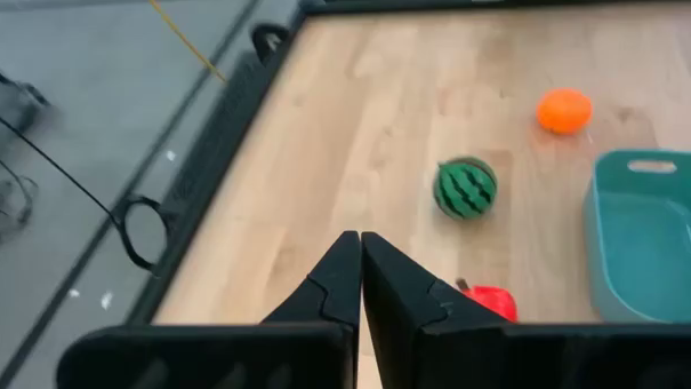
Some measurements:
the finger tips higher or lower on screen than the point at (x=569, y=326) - higher
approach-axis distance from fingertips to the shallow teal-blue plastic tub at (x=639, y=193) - 233mm
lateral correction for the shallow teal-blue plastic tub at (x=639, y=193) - right by 288mm
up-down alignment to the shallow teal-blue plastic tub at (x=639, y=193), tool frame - down by 71mm
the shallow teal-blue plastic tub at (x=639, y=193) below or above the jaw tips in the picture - above
